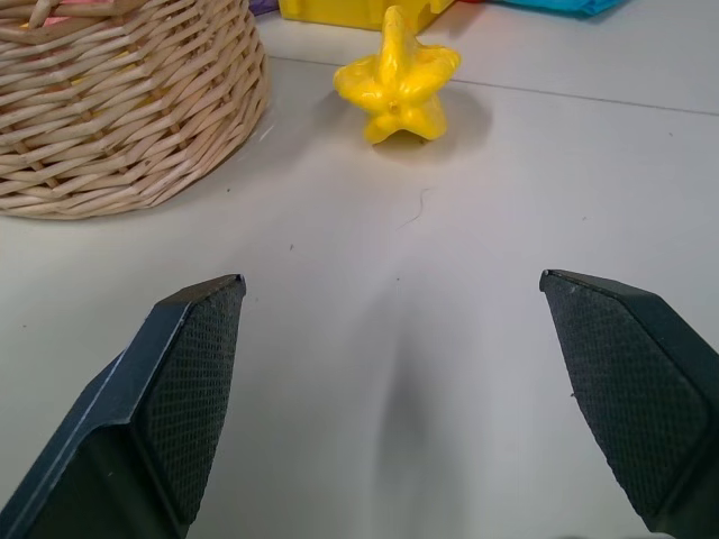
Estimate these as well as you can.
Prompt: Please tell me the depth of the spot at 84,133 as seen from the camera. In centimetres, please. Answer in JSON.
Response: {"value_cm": 18.9}

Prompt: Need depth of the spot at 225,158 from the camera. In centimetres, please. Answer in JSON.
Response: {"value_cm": 26.0}

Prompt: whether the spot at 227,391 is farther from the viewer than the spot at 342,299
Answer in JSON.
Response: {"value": false}

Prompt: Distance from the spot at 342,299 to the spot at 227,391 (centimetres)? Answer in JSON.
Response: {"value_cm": 9.4}

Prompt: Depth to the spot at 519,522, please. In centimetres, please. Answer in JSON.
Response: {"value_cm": 12.0}

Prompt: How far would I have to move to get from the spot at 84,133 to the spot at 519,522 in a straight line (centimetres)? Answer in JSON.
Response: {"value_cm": 21.7}

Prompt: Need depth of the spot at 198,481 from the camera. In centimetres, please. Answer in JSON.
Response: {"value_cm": 7.2}

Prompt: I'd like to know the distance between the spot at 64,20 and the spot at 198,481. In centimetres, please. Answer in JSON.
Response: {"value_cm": 18.1}

